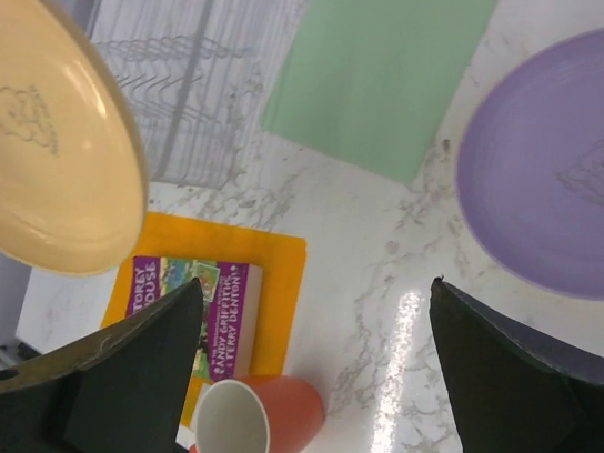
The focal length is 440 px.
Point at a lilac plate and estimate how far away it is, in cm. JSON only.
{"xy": [569, 163], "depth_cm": 33.7}
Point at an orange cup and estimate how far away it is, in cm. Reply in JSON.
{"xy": [252, 422], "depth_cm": 40.2}
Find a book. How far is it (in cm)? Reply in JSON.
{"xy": [230, 285], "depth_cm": 47.5}
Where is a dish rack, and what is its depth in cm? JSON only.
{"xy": [183, 33], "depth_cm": 64.1}
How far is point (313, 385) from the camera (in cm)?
43.3
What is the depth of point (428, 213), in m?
0.40
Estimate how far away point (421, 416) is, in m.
0.37
